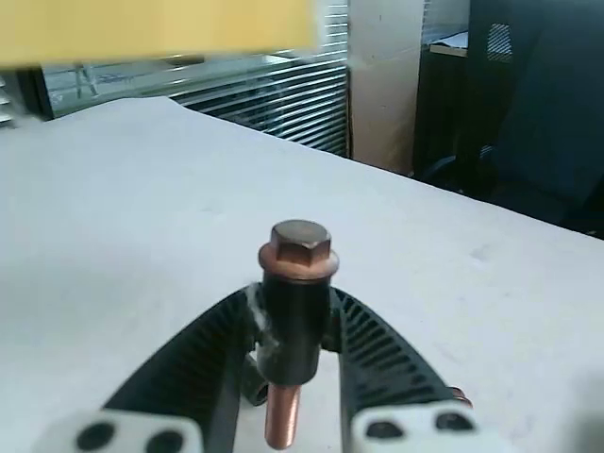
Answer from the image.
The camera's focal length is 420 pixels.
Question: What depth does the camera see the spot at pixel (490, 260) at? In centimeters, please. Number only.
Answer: 33.8

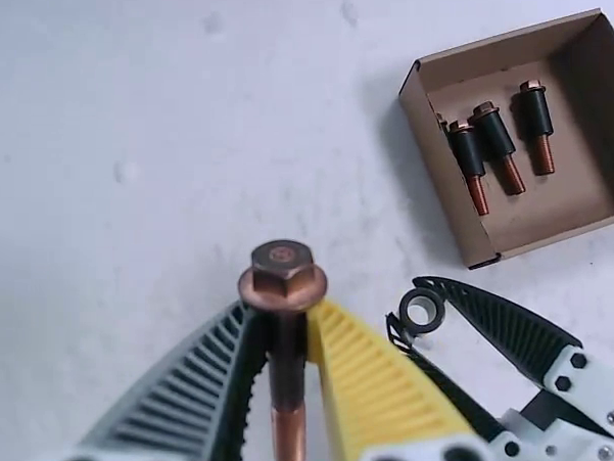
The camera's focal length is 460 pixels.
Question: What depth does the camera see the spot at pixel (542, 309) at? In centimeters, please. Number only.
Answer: 33.6

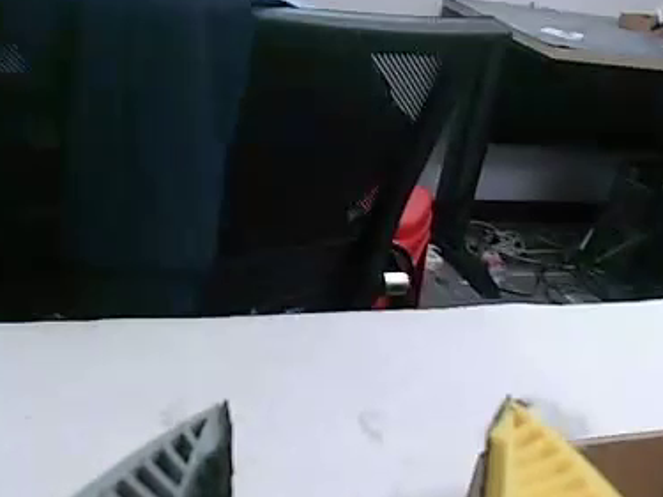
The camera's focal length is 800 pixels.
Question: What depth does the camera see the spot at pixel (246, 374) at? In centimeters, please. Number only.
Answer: 47.6

